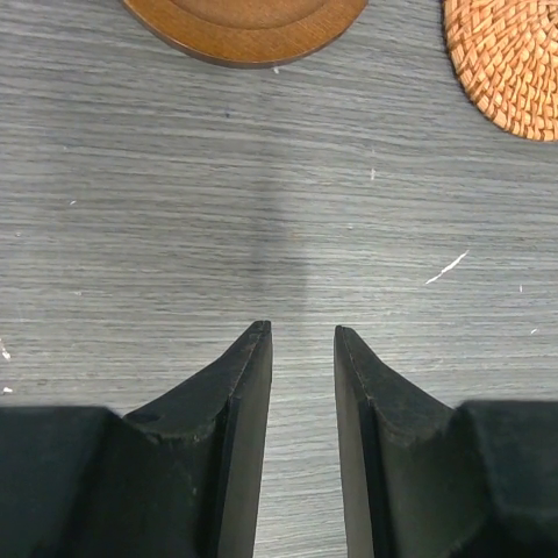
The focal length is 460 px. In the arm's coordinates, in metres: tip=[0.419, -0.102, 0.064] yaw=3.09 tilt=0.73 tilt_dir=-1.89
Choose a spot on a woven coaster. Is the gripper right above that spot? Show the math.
Woven coaster: at (548, 69)
Going straight down, the gripper lands at: (276, 301)
Offset right in the picture ~ 0.113 m
Offset up in the picture ~ 0.098 m
Picture right, in the arm's axes = (cos(yaw), sin(yaw)) = (cos(3.09), sin(3.09)) = (-0.999, 0.052)
Picture up, in the arm's axes = (-sin(yaw), cos(yaw)) = (-0.052, -0.999)
Move = offset right * picture right + offset up * picture up = 0.113 * (-0.999, 0.052) + 0.098 * (-0.052, -0.999) = (-0.118, -0.092) m
New position = tip + move = (0.419, -0.102) + (-0.118, -0.092) = (0.301, -0.194) m
Distance to move = sqrt((-0.118)**2 + (-0.092)**2) = 0.150 m
Lined up (within 0.02 m)? 0.150 >= 0.02, so no
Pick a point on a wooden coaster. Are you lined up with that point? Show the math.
Wooden coaster: at (226, 31)
Going straight down, the gripper lands at: (276, 301)
Offset right in the picture ~ -0.020 m
Offset up in the picture ~ 0.099 m
Picture right, in the arm's axes = (cos(yaw), sin(yaw)) = (cos(3.09), sin(3.09)) = (-0.999, 0.052)
Picture up, in the arm's axes = (-sin(yaw), cos(yaw)) = (-0.052, -0.999)
Move = offset right * picture right + offset up * picture up = -0.020 * (-0.999, 0.052) + 0.099 * (-0.052, -0.999) = (0.015, -0.100) m
New position = tip + move = (0.419, -0.102) + (0.015, -0.100) = (0.434, -0.202) m
Distance to move = sqrt(0.015**2 + (-0.100)**2) = 0.101 m
Lined up (within 0.02 m)? 0.101 >= 0.02, so no
